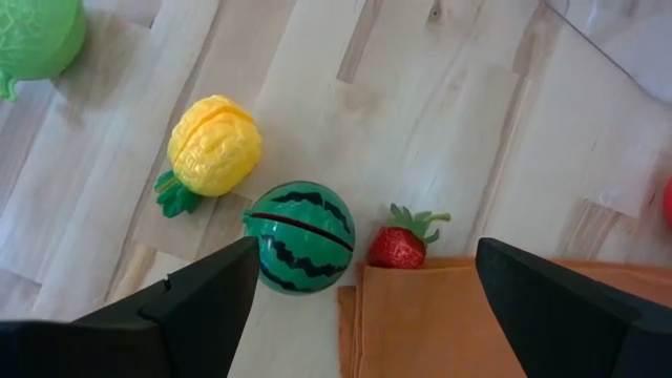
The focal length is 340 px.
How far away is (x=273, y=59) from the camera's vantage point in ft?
0.759

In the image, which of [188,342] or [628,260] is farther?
[628,260]

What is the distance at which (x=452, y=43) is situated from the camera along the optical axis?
23.1 cm

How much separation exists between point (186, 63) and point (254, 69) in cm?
4.7

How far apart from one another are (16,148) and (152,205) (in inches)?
4.05

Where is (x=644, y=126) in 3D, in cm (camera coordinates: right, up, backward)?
(20.6, 4.4, -22.6)

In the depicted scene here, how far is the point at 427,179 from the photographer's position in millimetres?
226

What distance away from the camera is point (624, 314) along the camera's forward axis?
6.1cm

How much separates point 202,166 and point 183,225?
0.202ft

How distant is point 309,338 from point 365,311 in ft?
0.161

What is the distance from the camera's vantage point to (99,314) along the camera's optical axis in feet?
0.194

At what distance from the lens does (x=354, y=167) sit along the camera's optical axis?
22.7 cm

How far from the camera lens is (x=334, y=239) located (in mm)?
174

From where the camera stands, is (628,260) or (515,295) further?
(628,260)

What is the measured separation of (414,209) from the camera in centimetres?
22.6

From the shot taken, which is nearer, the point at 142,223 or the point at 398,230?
the point at 398,230

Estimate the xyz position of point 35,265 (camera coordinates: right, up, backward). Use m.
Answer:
(-0.204, -0.049, -0.226)
